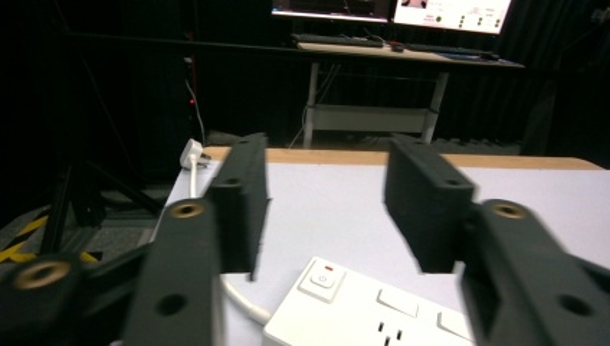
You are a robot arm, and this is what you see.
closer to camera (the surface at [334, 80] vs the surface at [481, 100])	The surface at [334, 80]
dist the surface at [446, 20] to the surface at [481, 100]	0.95 metres
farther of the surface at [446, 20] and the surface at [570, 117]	The surface at [446, 20]
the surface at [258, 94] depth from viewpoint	2.08 metres
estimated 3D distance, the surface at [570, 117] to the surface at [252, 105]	1.72 metres
